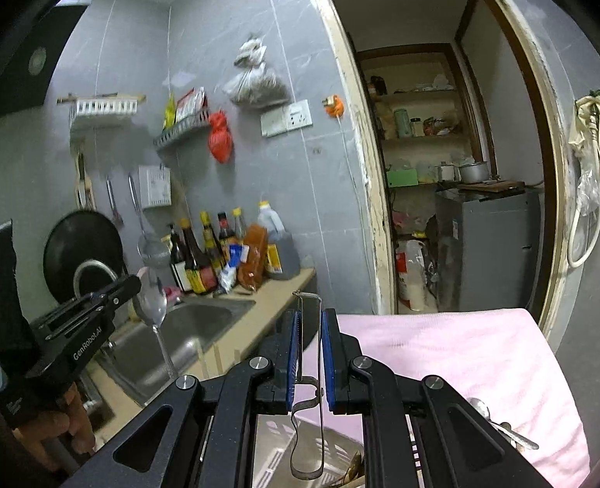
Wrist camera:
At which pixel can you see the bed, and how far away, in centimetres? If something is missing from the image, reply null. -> null
Do you think the surface at <277, 96> or the surface at <414, 247> is closer to the camera? -> the surface at <277, 96>
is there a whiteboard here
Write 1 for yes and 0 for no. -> 0
Please report the distance between the lens and the surface at <229, 253>. Roughly is fine. -> 84cm
Is a pink cloth visible? Write 1 for yes and 0 for no. -> 1
